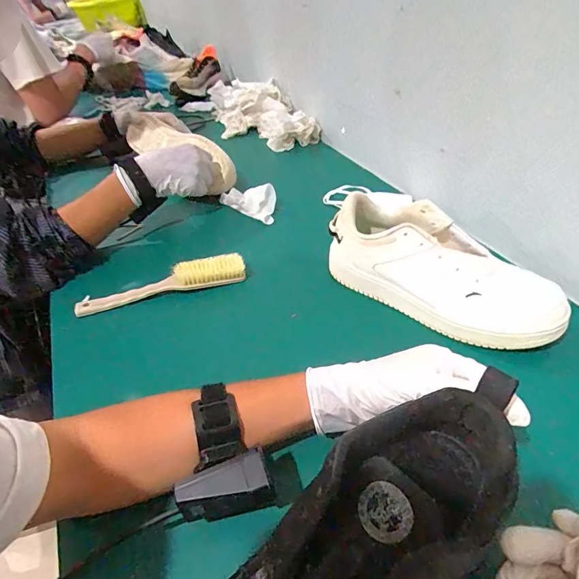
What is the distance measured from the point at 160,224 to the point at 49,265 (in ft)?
0.608

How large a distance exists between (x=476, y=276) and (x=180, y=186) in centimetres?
44.2

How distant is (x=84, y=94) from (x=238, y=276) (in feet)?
2.762

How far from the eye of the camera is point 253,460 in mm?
299

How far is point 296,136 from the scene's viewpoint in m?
0.869

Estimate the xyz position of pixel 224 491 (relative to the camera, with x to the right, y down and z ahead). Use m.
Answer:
(-0.049, 0.152, 0.291)

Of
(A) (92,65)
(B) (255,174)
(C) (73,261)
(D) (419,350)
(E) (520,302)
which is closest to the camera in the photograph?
(D) (419,350)

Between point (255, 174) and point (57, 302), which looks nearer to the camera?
point (57, 302)

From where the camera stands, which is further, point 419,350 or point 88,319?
point 88,319

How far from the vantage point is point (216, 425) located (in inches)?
12.38

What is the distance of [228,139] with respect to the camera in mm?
926

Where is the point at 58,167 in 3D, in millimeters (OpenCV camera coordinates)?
(-497, -263, 831)

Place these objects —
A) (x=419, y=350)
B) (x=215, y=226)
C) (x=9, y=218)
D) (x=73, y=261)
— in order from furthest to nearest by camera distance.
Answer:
(x=215, y=226), (x=73, y=261), (x=9, y=218), (x=419, y=350)

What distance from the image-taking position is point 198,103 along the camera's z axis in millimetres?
1067

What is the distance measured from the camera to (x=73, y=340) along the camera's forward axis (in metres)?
0.614

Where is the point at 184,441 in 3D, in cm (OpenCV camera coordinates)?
(-8.9, 12.9, 32.8)

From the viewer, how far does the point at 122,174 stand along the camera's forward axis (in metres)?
0.565

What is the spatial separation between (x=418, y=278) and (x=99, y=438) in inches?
13.98

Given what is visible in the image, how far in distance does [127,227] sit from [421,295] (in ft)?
1.540

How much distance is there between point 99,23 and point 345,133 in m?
1.459

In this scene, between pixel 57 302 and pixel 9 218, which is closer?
pixel 9 218

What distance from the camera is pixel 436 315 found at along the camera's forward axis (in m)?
0.449

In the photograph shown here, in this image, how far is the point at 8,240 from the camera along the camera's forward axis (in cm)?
50.8
